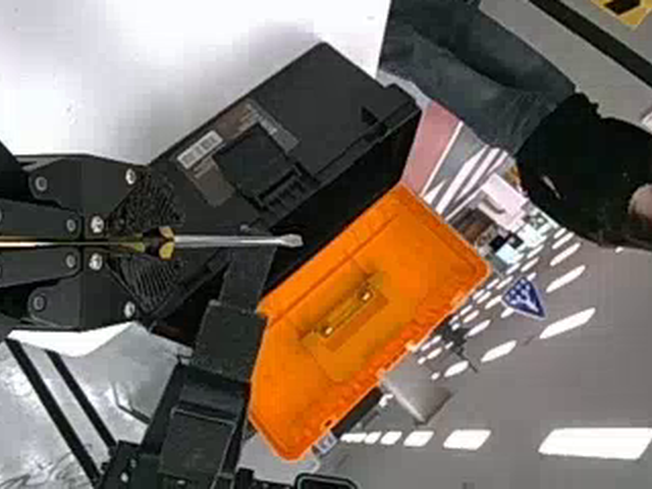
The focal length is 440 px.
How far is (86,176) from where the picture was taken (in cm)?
13.5

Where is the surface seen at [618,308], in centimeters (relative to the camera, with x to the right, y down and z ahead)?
(310.5, 68.4, 469.0)

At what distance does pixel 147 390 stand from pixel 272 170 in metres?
3.680

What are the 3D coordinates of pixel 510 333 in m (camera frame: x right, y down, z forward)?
(2.806, 1.353, 6.743)

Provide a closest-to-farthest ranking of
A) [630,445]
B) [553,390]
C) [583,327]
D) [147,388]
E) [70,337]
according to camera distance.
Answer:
1. [70,337]
2. [630,445]
3. [147,388]
4. [553,390]
5. [583,327]

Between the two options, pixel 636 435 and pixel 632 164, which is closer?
pixel 632 164

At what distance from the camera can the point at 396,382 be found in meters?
7.188

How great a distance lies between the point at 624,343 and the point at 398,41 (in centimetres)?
389.7

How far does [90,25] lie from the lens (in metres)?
0.310

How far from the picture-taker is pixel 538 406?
4457 millimetres

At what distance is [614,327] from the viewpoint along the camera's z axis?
4.497m

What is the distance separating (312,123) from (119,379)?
313.6 centimetres

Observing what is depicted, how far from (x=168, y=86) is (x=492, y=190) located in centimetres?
908.2

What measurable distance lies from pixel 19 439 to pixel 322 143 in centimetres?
292.2

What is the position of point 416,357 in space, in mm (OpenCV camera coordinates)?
(1636, 2049, 8013)

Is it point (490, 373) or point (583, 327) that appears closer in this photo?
point (583, 327)

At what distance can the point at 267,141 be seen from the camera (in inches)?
17.60

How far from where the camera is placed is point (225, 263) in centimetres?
40.4

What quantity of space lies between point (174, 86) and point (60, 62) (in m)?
0.106

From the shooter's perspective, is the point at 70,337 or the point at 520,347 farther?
the point at 520,347

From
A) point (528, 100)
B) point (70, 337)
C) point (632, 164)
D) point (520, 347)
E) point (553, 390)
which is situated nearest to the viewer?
point (70, 337)

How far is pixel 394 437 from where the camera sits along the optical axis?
6956 mm

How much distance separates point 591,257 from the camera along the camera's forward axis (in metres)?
6.415
